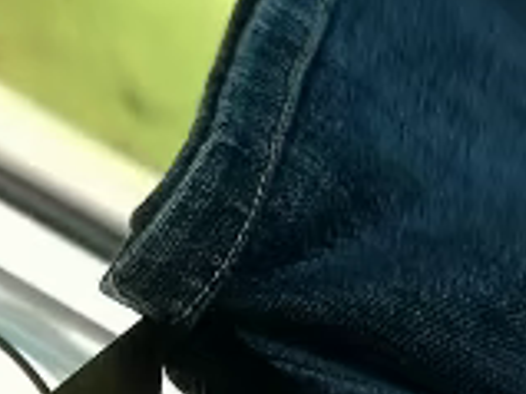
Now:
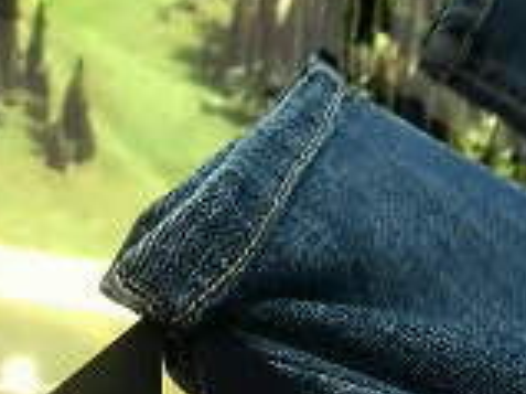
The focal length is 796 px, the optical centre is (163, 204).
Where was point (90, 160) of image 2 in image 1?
out of view
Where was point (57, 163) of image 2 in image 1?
out of view
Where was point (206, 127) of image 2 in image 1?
out of view
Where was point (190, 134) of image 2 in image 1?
out of view
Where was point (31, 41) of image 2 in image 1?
out of view
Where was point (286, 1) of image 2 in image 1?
out of view
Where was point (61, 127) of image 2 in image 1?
out of view
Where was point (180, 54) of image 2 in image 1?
out of view
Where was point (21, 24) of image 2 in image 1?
out of view
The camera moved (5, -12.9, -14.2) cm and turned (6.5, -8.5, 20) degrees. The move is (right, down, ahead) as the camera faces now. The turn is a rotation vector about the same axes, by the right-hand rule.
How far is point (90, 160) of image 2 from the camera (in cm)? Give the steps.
Same point in image 1: out of view, so can't triangulate
Depth: about 42.9 cm
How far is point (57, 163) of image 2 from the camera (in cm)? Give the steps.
Same point in image 1: out of view, so can't triangulate
Depth: about 43.5 cm
